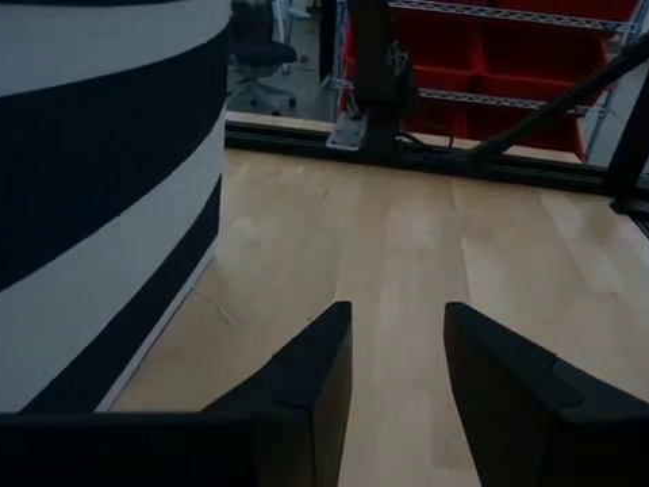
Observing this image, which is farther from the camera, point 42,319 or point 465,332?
point 42,319

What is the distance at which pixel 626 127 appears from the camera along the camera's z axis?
0.575 m

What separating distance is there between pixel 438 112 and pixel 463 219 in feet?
4.702

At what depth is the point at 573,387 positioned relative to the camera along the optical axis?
0.061m

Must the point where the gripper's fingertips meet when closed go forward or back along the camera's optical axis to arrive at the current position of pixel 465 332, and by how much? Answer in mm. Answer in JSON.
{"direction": "back", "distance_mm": 22}

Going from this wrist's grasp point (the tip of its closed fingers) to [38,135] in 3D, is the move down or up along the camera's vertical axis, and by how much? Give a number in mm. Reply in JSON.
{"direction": "up", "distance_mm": 60}

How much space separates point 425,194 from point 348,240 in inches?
6.65

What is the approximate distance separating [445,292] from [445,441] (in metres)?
0.161

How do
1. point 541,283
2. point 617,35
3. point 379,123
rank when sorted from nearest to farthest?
point 541,283 → point 379,123 → point 617,35

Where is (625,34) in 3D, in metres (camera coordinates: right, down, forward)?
(1.236, -0.861, 1.692)

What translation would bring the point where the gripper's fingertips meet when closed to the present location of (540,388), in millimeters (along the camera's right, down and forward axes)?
(12, 1, -46)

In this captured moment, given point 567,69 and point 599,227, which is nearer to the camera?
point 599,227

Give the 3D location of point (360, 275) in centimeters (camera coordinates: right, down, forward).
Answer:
(3.6, 3.1, 43.3)

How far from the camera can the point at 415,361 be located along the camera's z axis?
34.1cm

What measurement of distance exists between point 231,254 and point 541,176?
0.470 m

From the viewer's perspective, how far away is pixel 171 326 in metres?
0.365

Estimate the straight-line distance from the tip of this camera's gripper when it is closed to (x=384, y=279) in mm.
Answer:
325

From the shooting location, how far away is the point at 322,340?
0.082 m

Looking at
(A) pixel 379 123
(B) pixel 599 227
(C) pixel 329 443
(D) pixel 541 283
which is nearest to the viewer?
(C) pixel 329 443

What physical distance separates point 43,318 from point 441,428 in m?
0.242

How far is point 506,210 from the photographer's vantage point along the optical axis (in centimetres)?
57.0

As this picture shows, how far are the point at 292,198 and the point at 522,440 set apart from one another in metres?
0.511

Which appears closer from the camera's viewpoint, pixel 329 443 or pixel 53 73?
pixel 329 443

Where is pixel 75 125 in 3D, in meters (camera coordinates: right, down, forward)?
(-0.100, -0.048, 0.185)

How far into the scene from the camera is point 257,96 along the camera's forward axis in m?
3.345

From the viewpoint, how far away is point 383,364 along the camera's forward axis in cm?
33.9

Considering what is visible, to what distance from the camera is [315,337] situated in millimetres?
84
